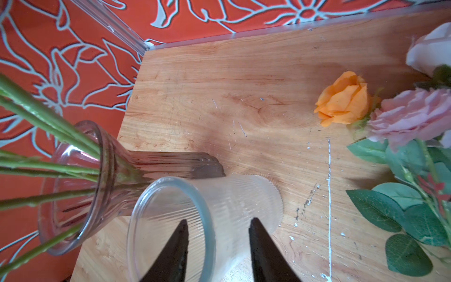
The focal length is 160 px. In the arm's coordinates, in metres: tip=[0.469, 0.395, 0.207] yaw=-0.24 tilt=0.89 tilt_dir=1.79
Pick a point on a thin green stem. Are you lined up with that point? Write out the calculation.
Thin green stem: pixel (54, 241)
Spot straight below the gripper: (218, 226)
Offset right in the picture: about -0.122 m
Offset up in the picture: about -0.014 m
Picture right, in the arm's axes = (cos(yaw), sin(yaw)) = (cos(-0.24), sin(-0.24)) = (0.971, -0.238)
Picture up, in the arm's axes = (-sin(yaw), cos(yaw)) = (0.238, 0.971)
Move = offset right * picture right + offset up * picture up = -0.122 * (0.971, -0.238) + (-0.014) * (0.238, 0.971) = (-0.122, 0.015) m
Goal = tip + move = (0.469, 0.395) + (-0.122, 0.015) = (0.347, 0.410) m
Distance to move = sqrt((-0.122)^2 + 0.015^2) = 0.123 m
Lined up (within 0.02 m)? 0.123 >= 0.02, so no
